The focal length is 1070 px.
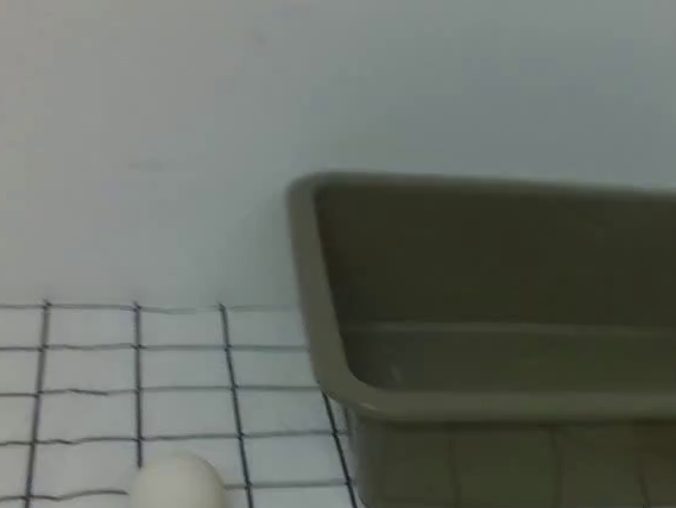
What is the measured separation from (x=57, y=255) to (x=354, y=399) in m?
0.250

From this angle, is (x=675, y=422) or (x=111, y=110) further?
(x=111, y=110)

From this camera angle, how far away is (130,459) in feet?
1.696

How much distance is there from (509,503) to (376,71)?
24.0cm

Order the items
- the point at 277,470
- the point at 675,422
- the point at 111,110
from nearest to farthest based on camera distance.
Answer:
the point at 675,422
the point at 277,470
the point at 111,110

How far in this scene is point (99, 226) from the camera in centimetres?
60.5

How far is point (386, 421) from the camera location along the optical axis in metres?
0.427

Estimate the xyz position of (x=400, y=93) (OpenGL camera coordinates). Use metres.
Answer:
(0.034, 0.087, -0.586)

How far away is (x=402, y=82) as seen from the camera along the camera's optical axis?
1.913 feet

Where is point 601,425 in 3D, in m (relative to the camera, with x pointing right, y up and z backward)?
(0.110, -0.071, -0.435)

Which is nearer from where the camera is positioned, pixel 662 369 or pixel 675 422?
pixel 675 422

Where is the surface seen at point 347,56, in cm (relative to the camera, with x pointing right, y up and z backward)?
(0.6, 10.3, -57.3)

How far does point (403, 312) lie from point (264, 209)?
100 millimetres

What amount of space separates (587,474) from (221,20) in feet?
0.944

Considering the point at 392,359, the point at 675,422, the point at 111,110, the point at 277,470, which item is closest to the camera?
the point at 675,422

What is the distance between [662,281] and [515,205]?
11.2cm

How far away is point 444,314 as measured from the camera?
2.073ft

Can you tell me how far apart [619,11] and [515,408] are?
26.1 cm

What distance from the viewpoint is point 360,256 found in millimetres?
609

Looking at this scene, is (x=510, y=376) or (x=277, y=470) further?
(x=510, y=376)

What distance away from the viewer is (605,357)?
64.9 cm

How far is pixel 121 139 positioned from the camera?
22.93 inches

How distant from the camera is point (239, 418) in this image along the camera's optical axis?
55.7 cm
